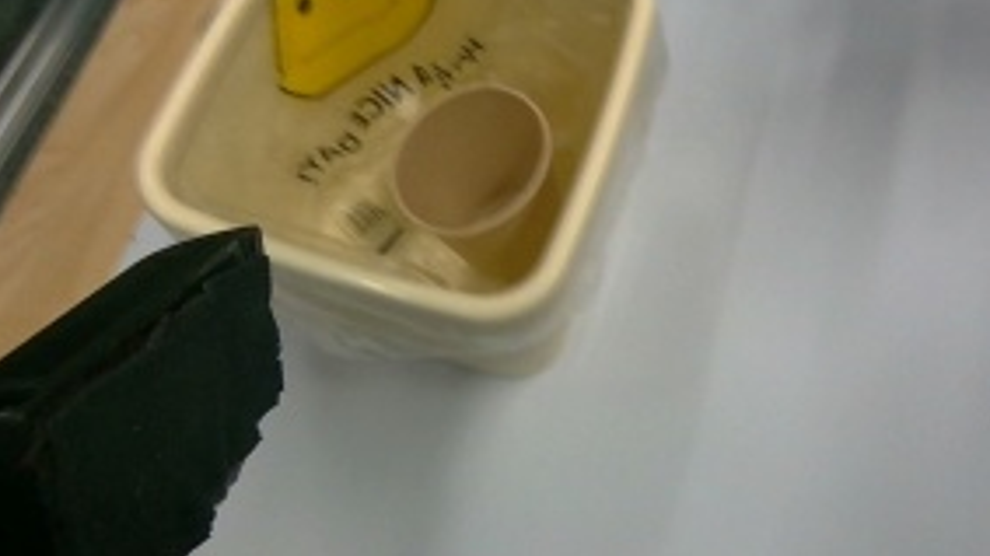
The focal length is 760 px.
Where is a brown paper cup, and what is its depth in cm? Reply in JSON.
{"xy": [474, 162], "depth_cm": 35.7}
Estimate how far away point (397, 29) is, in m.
0.364
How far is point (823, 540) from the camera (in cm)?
35.3
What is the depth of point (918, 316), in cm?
39.0
